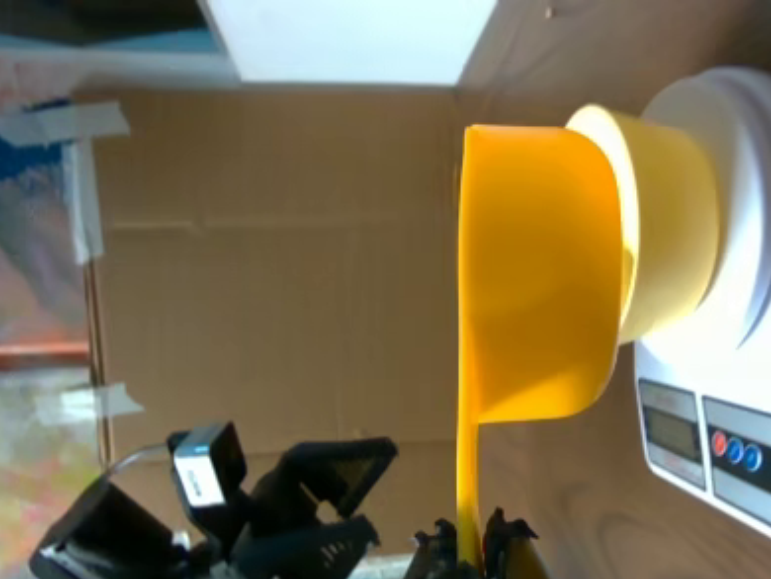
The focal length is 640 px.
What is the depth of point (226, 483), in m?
0.400
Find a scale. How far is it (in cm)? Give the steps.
Position in the image: (728, 364)
Edges: (726, 67), (737, 518)
Apparent size = sqrt((737 - 726)^2 + (518 - 67)^2) = 451 px
Actual size ≈ 21.6 cm
Depth = focal length * actual size / apparent size = 640 * 21.6 / 451 = 30.7 cm
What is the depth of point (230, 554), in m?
0.392
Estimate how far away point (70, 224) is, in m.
1.007
